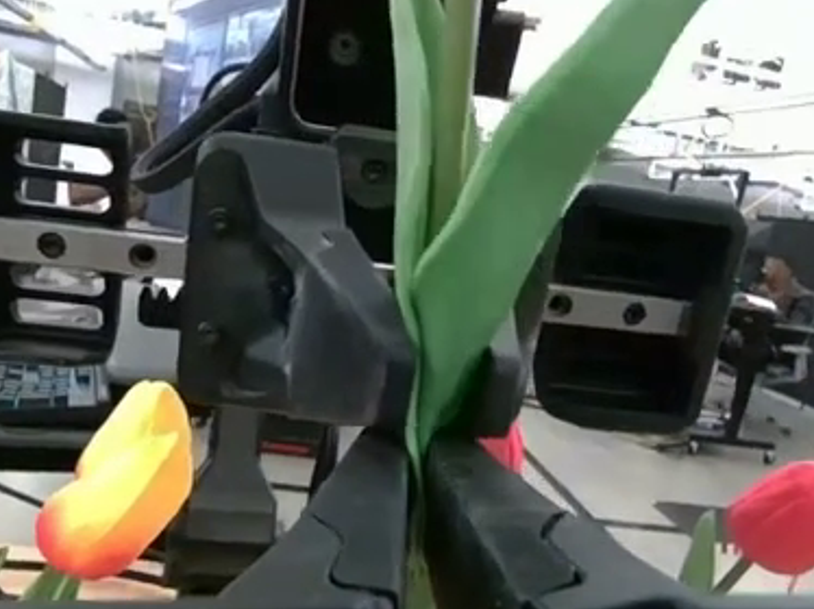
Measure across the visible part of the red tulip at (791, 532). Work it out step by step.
Real size ~ 4.2 cm
Edges: (791, 464), (791, 575)
Size in pixels = 575 - 464 = 111 px
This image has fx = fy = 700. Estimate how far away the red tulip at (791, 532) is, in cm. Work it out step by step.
Distance = focal length * real size / size in pixels = 700 * 4.2 / 111 = 26.5 cm
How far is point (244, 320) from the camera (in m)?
0.170
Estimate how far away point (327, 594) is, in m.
0.057
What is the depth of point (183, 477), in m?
0.207
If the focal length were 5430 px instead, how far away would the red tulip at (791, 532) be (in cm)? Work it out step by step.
Distance = focal length * real size / size in pixels = 5430 * 4.2 / 111 = 205.5 cm
